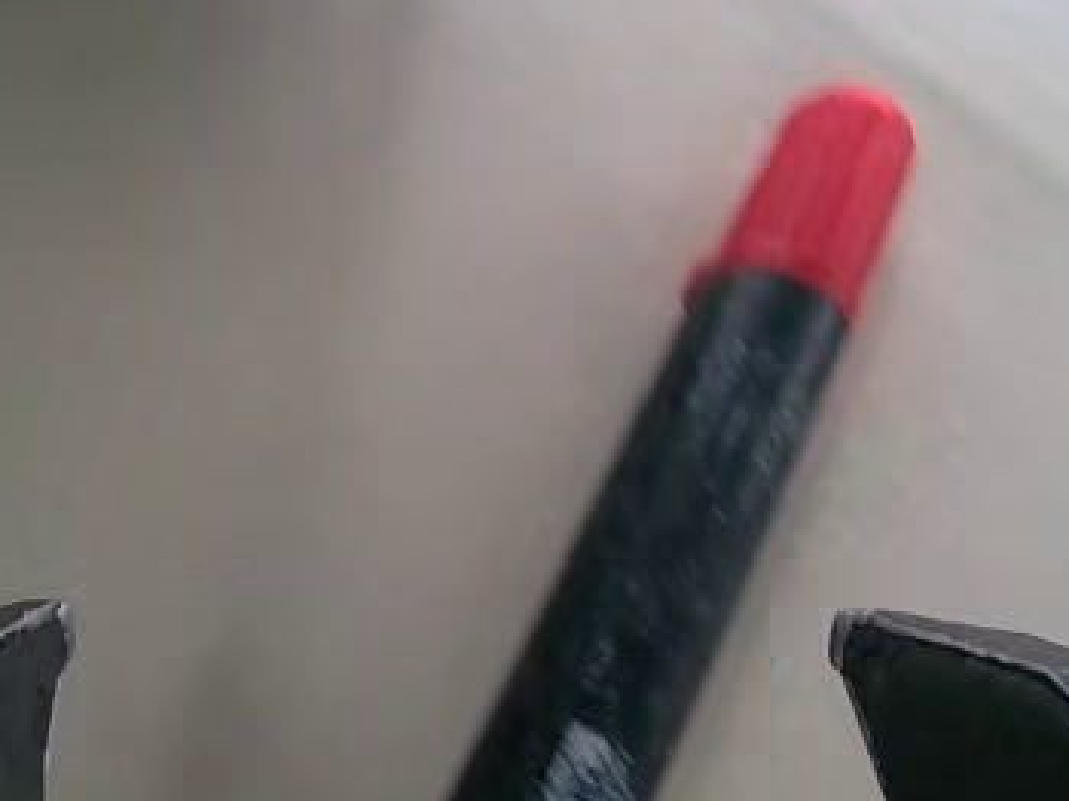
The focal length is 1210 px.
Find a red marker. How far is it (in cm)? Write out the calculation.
Location: (639, 637)
Edges: (557, 581), (717, 657)
Span in pixels = √((717 − 557)² + (657 − 581)²) = 177 px
True span ≈ 1.9 cm
Distance from the camera = focal length × true span / span in pixels = 1210 × 1.9 / 177 = 13.0 cm
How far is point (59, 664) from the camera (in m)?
0.101
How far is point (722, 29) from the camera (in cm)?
18.6
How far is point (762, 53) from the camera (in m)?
0.185
